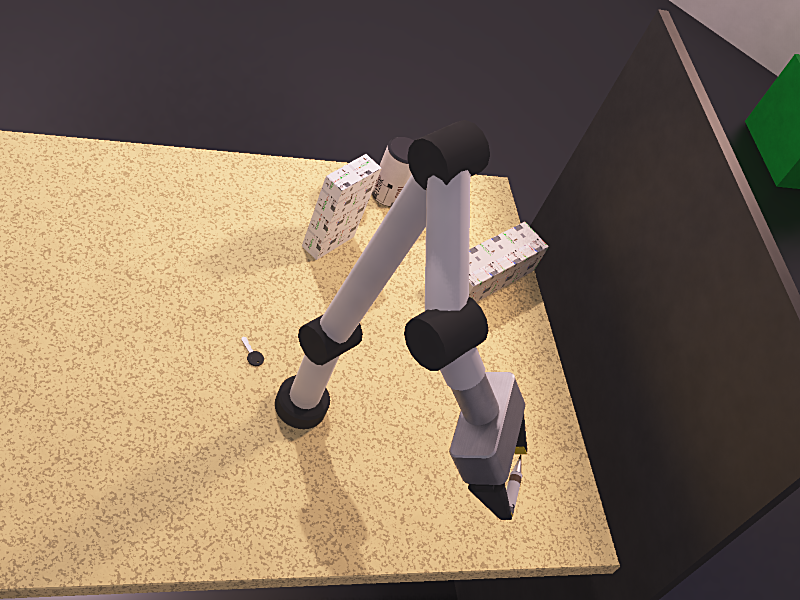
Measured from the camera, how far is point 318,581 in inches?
58.64

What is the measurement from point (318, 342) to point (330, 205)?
0.35 metres

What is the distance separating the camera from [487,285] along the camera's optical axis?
6.046 feet

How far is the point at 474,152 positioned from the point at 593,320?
902mm

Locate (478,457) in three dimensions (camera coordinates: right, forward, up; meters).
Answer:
(0.088, 1.183, -0.176)

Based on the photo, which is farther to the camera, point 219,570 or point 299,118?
point 299,118

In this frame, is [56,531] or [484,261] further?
[484,261]

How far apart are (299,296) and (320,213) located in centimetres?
14.2

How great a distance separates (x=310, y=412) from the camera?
1596 millimetres

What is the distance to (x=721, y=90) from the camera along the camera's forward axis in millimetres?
4169

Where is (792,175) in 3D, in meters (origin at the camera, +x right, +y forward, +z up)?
(1.425, 3.850, 0.452)

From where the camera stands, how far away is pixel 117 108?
3.17 m

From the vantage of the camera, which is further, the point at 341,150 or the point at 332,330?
the point at 341,150

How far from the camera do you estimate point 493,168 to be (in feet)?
11.48

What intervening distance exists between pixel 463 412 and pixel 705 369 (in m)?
0.59

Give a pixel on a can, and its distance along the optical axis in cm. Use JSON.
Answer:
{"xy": [393, 171], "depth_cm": 188.2}

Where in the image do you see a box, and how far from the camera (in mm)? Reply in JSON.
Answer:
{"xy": [340, 206], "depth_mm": 1732}

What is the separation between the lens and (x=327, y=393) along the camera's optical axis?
1625mm

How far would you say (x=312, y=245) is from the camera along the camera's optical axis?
181.2 centimetres
